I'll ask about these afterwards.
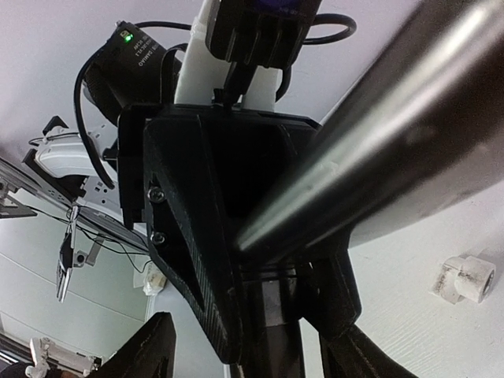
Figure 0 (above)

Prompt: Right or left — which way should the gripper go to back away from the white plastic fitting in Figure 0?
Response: left

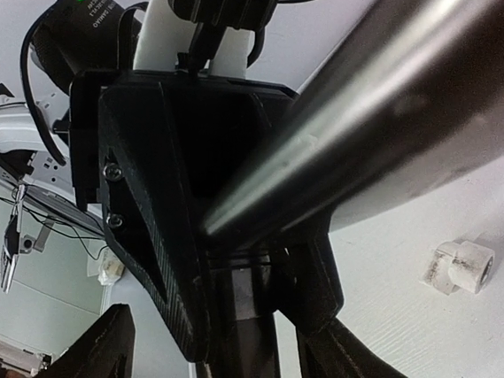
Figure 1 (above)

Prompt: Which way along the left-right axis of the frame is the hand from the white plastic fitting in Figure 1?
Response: left

